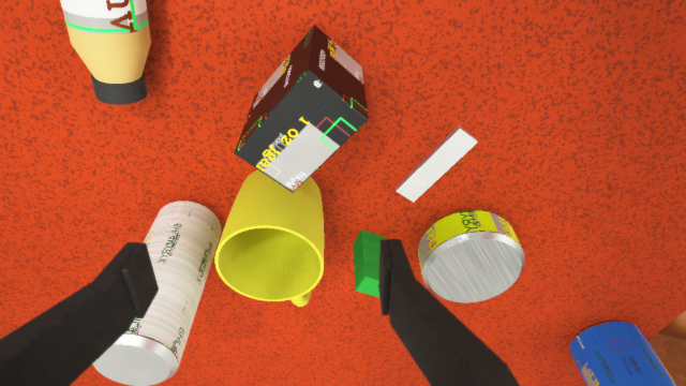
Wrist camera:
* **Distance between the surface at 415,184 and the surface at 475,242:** 7 cm
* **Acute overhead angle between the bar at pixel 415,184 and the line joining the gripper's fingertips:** 53°
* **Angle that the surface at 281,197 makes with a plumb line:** 2°
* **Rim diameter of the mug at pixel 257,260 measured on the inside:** 7 cm
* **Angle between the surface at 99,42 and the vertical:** 83°
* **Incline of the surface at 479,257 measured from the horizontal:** 0°
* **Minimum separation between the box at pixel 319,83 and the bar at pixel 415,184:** 8 cm
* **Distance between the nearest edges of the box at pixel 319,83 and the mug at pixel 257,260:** 3 cm
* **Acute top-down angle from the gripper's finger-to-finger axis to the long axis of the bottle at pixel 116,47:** 82°
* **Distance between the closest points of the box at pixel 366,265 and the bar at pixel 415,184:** 5 cm
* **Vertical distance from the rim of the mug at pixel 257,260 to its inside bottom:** 7 cm
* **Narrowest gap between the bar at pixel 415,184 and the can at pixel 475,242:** 3 cm
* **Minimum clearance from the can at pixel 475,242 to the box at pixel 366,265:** 3 cm
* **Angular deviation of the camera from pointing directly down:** 37°
